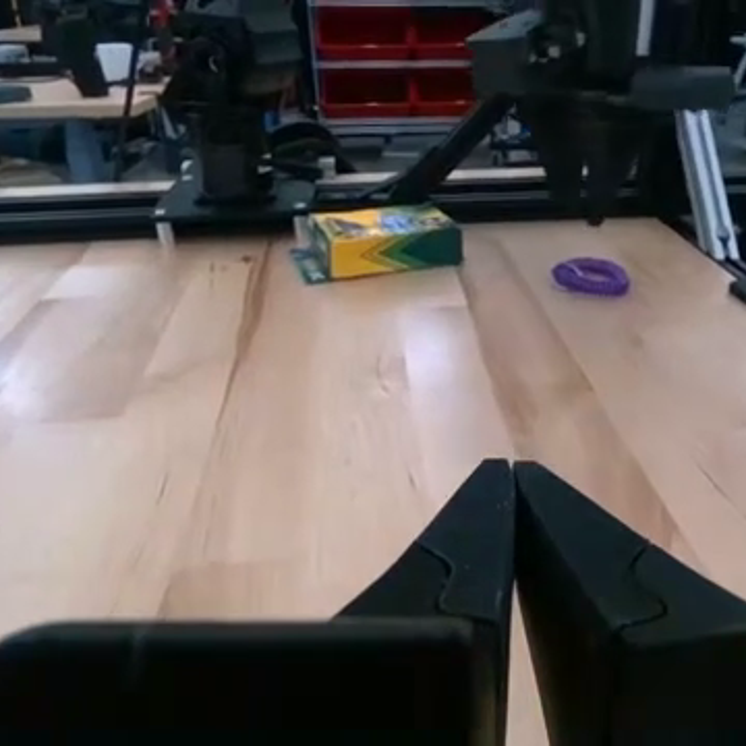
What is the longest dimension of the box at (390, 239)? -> 12.7 centimeters
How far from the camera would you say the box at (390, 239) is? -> 46.6 centimeters
